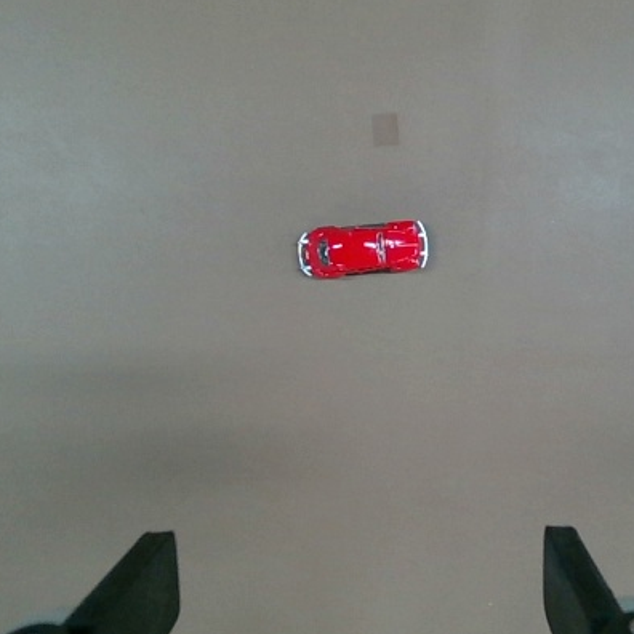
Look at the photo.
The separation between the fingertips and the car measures 0.408 meters.
